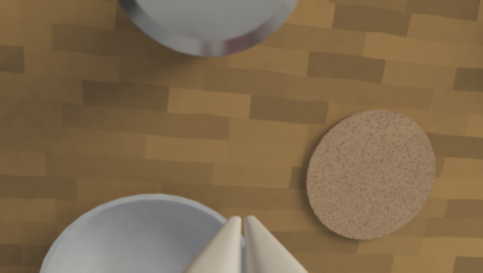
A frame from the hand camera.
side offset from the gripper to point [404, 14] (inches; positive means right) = 4.0
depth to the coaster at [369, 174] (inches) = 10.1
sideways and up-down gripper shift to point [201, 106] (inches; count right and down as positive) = -0.9, -0.4
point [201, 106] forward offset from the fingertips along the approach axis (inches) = 4.9
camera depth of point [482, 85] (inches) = 10.2
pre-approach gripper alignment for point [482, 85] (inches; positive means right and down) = 6.4, -0.7
